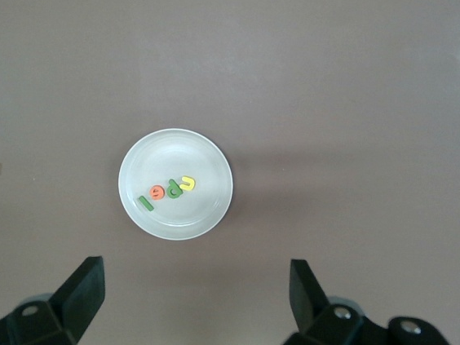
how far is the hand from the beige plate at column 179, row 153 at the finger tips 15.8in.
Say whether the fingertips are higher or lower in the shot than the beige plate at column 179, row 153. Lower.
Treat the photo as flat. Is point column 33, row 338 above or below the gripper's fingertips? Below.
